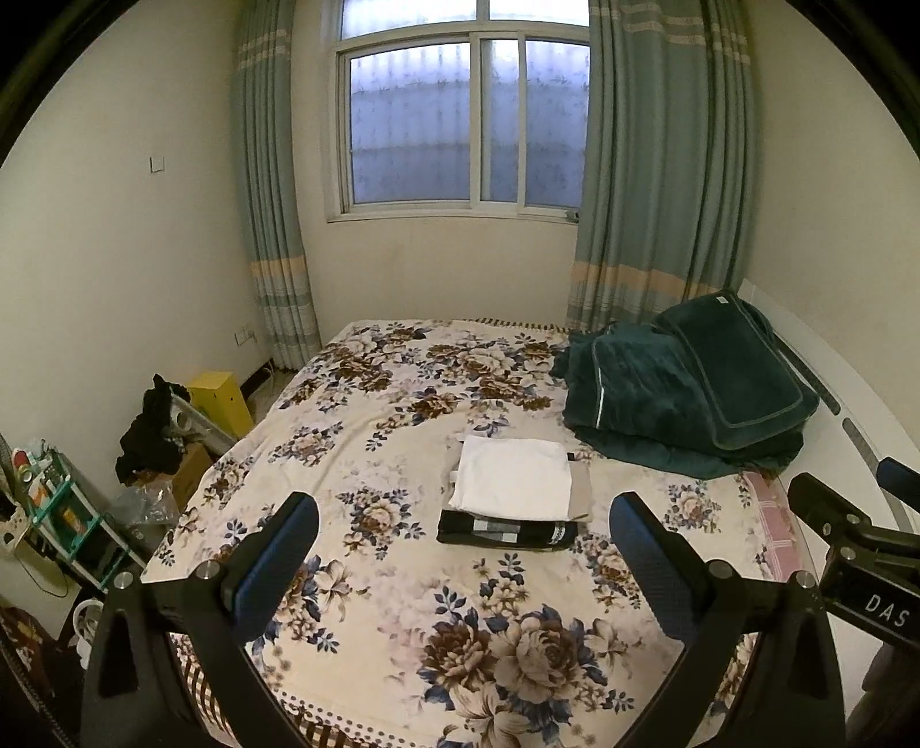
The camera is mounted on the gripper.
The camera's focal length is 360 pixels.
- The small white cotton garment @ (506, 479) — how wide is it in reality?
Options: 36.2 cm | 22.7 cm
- 22.7 cm
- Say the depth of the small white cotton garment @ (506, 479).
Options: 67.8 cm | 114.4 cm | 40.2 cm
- 67.8 cm
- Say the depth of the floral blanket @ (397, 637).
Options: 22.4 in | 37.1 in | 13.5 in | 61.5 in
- 22.4 in
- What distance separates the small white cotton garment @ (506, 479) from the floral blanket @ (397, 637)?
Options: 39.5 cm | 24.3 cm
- 39.5 cm
